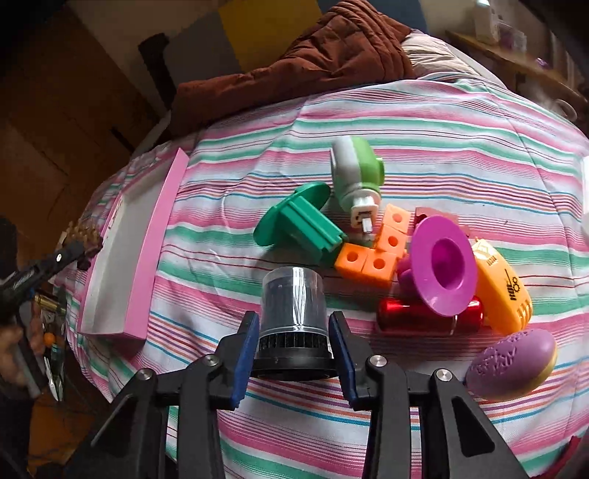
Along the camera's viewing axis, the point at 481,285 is 10.4 centimetres out.
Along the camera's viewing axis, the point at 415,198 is 17.3 centimetres out.
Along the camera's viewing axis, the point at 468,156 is 16.8 centimetres out.
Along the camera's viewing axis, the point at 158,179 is 34.8 centimetres out.
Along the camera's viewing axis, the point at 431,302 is 9.7 centimetres out.
